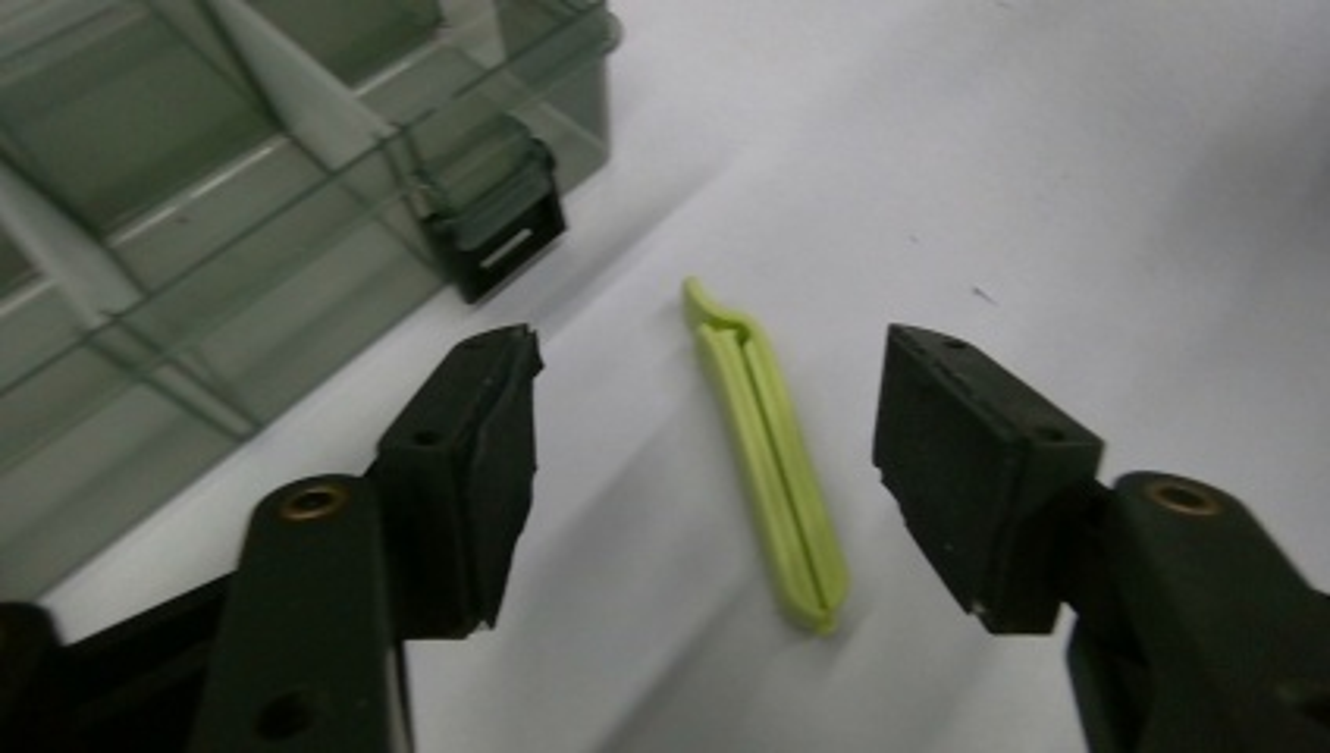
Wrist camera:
Q: If you stretched a string from the table at 1102,174 straight to the green clip at 770,462, how long would it be?
A: 11.5 cm
Q: Which would the camera see as farther away: the green clip at 770,462 or the table at 1102,174?
A: the table
Q: What does the green clip at 770,462 measure lengthwise?
A: 5.8 cm
Q: I need the width of the green clip at 770,462.
A: 1.1 cm
